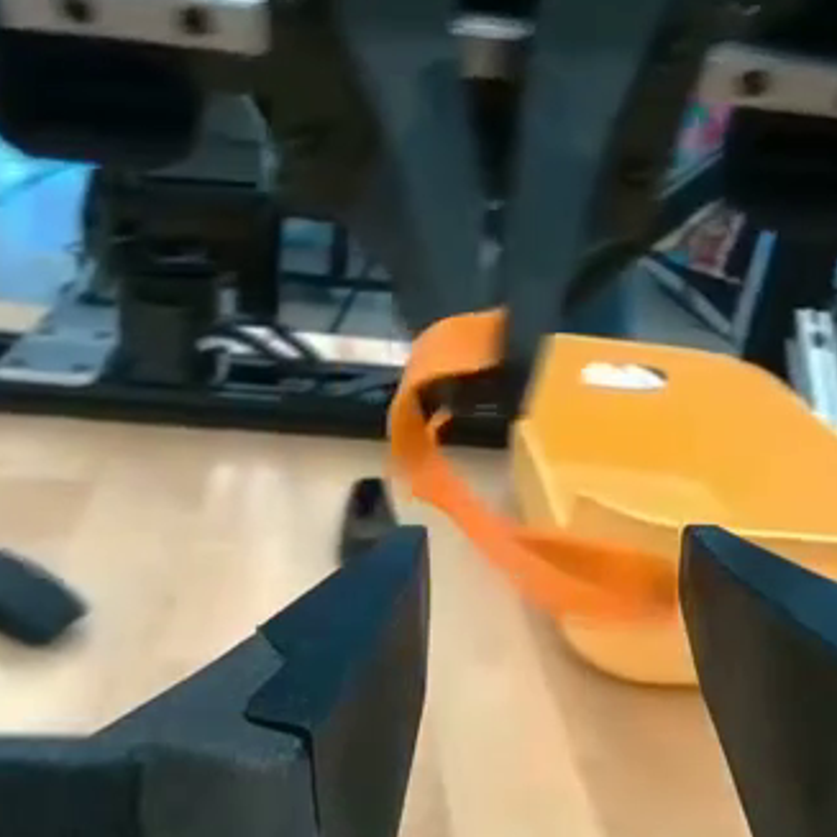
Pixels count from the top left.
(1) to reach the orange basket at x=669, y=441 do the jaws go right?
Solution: yep
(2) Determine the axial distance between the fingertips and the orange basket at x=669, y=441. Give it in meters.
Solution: 0.345 m
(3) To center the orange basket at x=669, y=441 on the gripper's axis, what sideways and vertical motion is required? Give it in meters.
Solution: 0.096 m right, 0.110 m down
